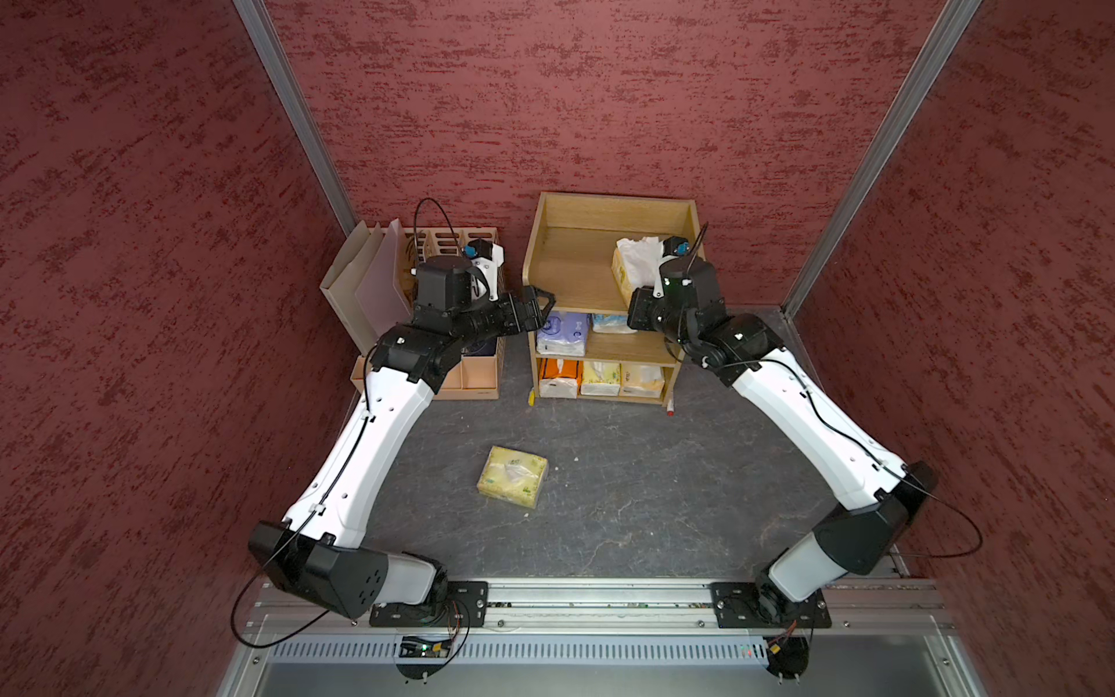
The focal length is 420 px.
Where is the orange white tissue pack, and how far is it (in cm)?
(562, 378), 96.9 cm
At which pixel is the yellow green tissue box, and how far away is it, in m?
(504, 471), 0.856 m
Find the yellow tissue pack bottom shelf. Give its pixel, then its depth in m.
(600, 378), 0.980 m
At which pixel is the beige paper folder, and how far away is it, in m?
(358, 258), 0.893 m
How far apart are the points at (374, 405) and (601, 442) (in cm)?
60.6
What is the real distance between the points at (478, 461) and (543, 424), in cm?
16.9
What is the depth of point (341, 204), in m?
0.984
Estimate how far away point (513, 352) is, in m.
1.129
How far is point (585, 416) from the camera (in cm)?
100.7
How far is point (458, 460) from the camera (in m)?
0.935
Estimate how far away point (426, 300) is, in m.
0.515
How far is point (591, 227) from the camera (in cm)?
93.7
